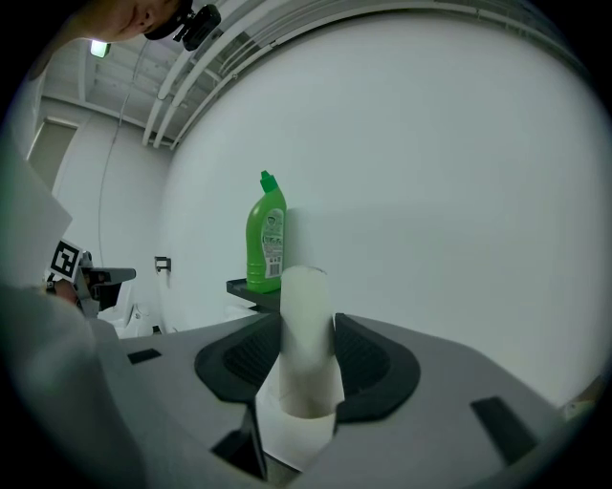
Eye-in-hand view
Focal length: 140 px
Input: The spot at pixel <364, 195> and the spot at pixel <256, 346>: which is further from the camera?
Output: spot at pixel <364, 195>
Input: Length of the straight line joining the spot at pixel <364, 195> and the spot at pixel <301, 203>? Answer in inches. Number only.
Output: 5.2
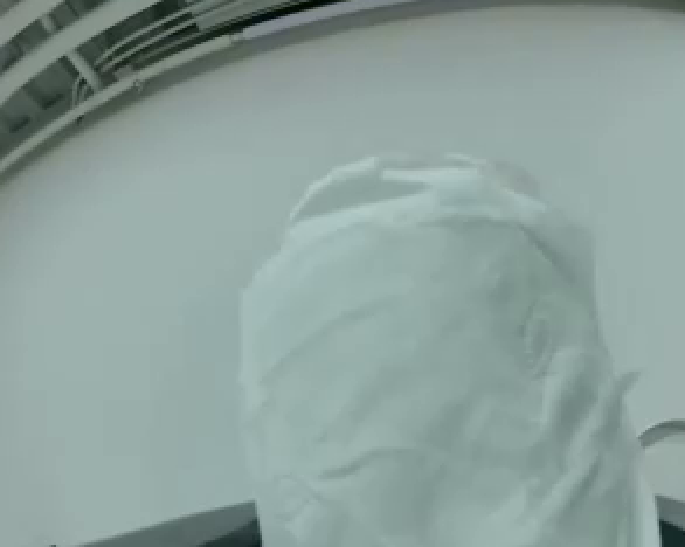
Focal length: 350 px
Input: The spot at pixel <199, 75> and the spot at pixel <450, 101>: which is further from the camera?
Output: spot at pixel <199, 75>
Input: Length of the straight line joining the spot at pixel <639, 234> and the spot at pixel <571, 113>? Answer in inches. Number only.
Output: 15.7
